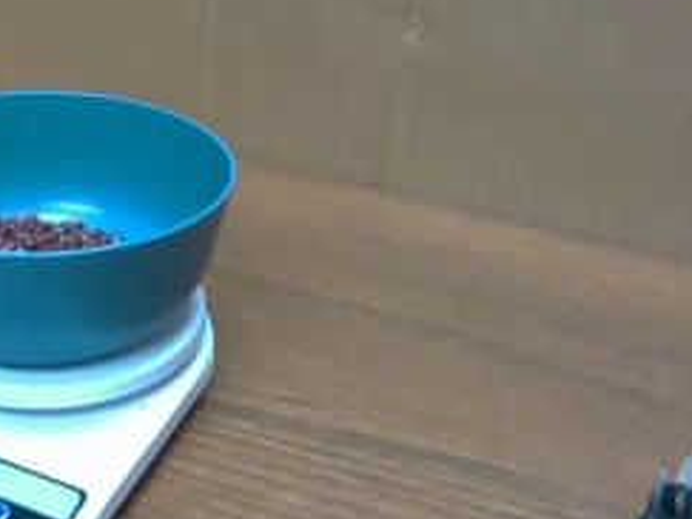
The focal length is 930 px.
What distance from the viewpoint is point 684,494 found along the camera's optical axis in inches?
3.81

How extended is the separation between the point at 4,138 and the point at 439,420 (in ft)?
0.817

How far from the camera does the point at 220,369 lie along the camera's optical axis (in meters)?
0.443

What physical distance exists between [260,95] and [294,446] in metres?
0.325

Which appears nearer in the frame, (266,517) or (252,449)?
(266,517)

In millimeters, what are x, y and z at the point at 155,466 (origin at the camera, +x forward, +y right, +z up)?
(377, -79, -84)

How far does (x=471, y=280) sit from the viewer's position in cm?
56.1

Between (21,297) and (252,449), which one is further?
(252,449)

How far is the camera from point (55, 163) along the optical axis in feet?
1.488

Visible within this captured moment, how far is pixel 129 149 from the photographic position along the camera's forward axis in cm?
45.0

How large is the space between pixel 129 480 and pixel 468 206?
14.32 inches

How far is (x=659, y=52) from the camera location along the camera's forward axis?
0.577 meters

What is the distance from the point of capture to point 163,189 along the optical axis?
0.443m

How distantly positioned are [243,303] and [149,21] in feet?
0.887

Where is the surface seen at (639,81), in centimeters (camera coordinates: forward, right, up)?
(58.6, 17.3, 10.9)

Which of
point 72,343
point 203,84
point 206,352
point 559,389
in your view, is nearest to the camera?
point 72,343

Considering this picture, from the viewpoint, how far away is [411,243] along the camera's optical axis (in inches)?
23.32

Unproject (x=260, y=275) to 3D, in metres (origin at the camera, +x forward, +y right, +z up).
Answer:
(0.530, -0.050, -0.009)

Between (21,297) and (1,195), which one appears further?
(1,195)

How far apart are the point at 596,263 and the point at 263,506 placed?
314 millimetres

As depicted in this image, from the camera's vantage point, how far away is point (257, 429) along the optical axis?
0.409 metres

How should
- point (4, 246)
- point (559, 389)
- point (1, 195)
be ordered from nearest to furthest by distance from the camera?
point (4, 246)
point (1, 195)
point (559, 389)

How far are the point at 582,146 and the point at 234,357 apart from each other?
0.282m
